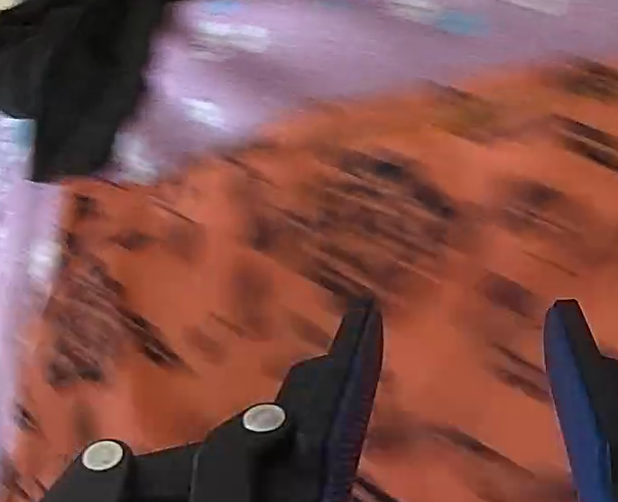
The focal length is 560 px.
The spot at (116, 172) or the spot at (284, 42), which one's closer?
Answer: The spot at (284, 42), by the look of it.
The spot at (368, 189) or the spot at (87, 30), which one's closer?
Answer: The spot at (368, 189), by the look of it.
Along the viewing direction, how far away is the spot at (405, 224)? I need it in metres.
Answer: The depth is 0.215 m.
